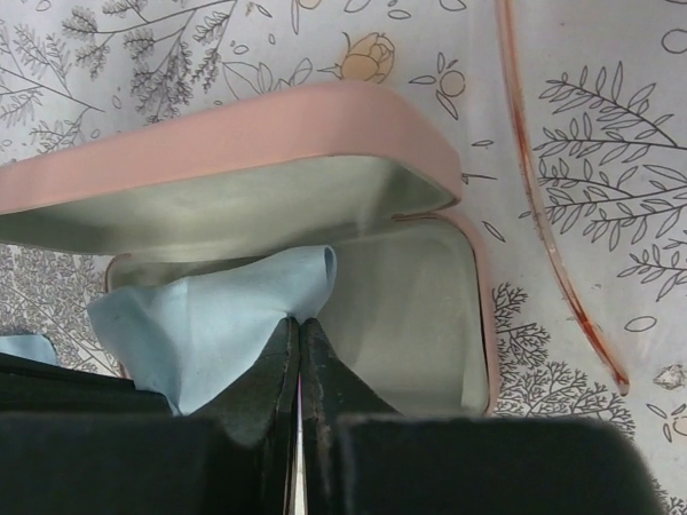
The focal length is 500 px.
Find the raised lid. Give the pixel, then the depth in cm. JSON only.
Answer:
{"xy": [203, 145], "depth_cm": 9.3}

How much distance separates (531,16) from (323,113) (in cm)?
9.1

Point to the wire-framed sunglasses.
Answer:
(546, 214)

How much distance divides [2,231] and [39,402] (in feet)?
0.190

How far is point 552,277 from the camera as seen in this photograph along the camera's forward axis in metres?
0.149

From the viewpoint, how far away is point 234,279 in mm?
178

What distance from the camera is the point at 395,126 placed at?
90mm

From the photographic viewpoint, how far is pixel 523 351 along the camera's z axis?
0.509 feet

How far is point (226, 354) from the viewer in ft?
0.608

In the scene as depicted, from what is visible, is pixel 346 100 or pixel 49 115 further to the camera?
pixel 49 115

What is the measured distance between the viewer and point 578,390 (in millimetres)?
150

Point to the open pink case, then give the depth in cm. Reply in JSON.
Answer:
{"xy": [420, 306], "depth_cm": 16.0}

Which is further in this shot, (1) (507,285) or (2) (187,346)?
(2) (187,346)

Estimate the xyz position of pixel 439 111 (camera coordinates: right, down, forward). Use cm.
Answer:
(2.9, -4.5, 15.7)

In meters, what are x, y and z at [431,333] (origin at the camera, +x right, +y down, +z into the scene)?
(0.027, 0.024, 0.160)

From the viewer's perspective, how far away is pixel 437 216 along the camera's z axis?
15.6 centimetres

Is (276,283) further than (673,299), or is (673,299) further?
(276,283)

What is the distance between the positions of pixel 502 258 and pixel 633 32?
0.220 ft

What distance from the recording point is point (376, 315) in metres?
0.167

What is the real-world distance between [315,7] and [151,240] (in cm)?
10.3
